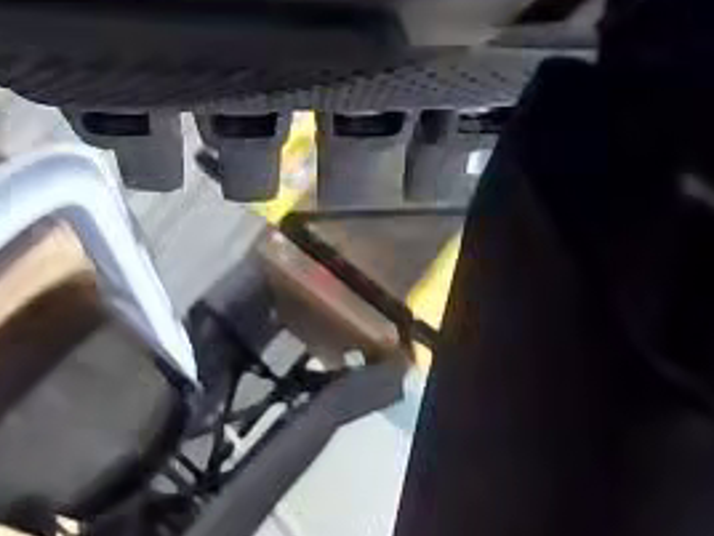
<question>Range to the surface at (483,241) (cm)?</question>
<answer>6.1 cm</answer>
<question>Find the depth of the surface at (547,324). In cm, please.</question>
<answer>5.4 cm</answer>
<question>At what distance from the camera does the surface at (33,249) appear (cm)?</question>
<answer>43.5 cm</answer>
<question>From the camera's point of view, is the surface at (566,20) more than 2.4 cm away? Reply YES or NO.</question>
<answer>YES</answer>
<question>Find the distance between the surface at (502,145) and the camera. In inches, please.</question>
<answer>2.4 in</answer>
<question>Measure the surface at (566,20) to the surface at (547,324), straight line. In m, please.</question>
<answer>0.022 m</answer>
